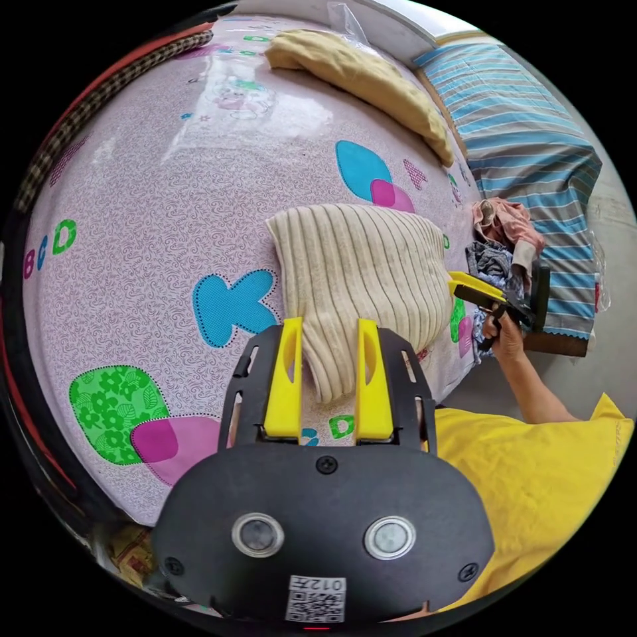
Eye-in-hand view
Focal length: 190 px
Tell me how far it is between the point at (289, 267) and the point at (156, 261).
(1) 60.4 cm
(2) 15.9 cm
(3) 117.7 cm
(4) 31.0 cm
(2)

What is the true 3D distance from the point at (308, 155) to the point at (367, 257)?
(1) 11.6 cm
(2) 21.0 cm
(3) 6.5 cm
(2)

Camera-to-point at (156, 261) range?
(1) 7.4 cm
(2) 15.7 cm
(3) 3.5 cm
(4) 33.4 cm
(2)

